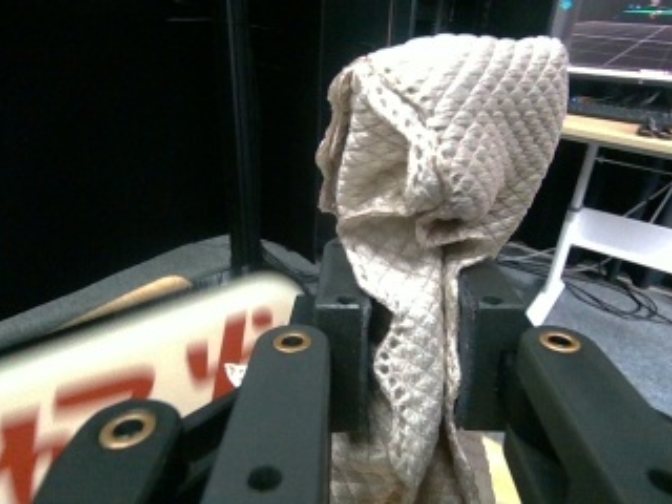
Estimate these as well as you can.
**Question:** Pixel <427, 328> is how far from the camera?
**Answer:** ~0.083 metres

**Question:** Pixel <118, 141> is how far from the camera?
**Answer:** ~1.333 metres

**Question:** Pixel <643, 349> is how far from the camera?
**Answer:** ~1.485 metres

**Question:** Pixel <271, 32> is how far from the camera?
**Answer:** ~1.385 metres

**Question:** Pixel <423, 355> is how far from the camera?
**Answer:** ~0.083 metres

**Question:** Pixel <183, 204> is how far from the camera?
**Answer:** ~1.597 metres

